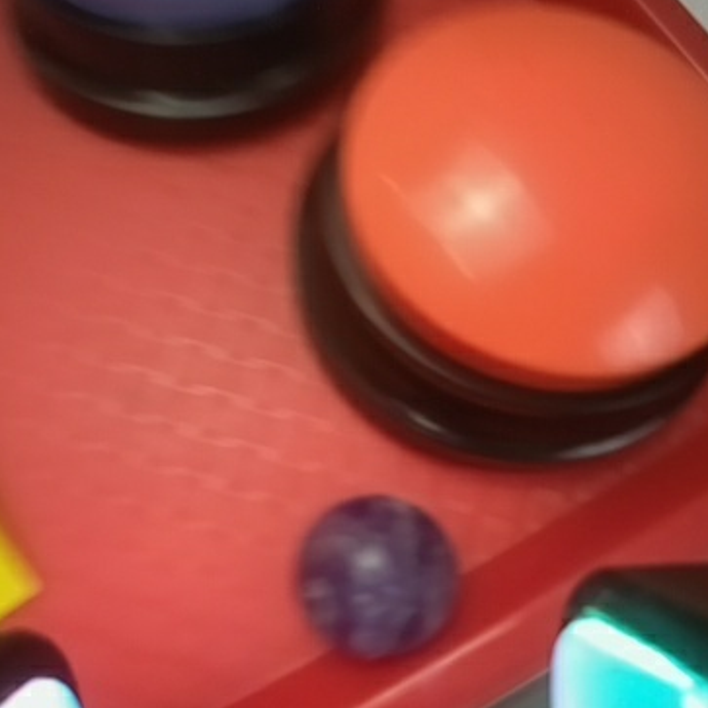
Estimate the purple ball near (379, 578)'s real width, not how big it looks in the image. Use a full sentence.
The physical width of the purple ball near (379, 578) comes out to 0.025 meters.
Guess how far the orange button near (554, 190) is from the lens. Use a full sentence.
In camera coordinates, the orange button near (554, 190) has a depth of 0.100 meters.
